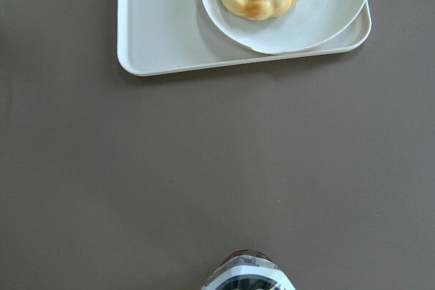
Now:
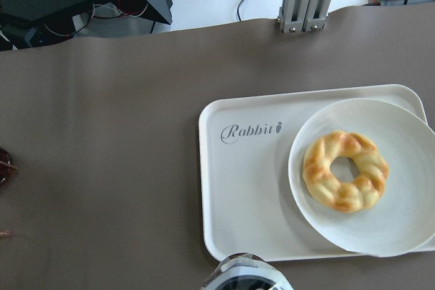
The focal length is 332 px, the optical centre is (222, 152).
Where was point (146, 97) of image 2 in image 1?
out of view
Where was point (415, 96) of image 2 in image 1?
out of view
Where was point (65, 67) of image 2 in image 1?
out of view
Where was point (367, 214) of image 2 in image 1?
[283, 24]
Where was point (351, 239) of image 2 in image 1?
[264, 46]
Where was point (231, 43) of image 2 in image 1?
out of view
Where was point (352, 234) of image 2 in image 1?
[266, 43]
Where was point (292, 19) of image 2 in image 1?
out of view
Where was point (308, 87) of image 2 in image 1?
out of view
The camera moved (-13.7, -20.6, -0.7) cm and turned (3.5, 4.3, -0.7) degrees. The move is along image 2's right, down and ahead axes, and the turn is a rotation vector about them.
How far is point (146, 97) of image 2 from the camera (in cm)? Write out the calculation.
Same point in image 1: out of view, so can't triangulate
Depth ≈ 49.5 cm
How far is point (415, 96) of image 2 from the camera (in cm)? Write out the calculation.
Same point in image 1: out of view, so can't triangulate
Depth ≈ 45.1 cm
